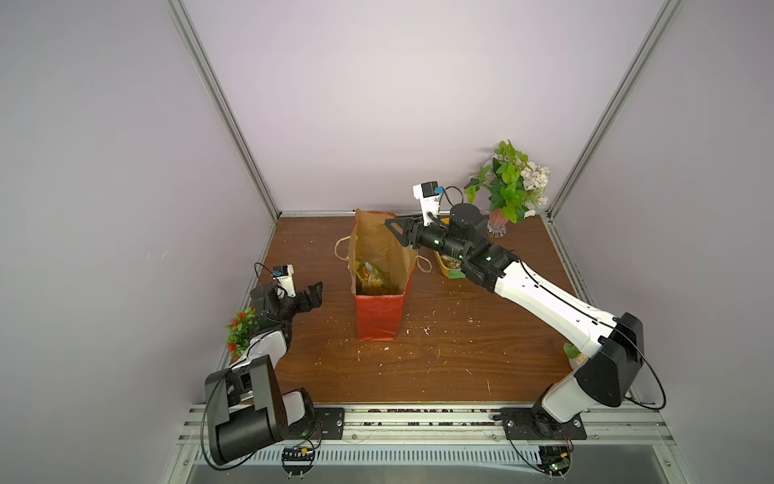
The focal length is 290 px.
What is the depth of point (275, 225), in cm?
127.6
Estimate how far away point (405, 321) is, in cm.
93.0
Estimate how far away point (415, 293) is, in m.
1.002
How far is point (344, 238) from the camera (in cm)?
81.0
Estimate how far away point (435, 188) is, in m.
0.615
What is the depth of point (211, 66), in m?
0.830
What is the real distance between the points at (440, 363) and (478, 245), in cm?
45.3
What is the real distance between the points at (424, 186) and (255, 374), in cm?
45.3
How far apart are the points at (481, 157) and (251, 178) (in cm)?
85.2
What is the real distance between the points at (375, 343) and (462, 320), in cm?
28.4
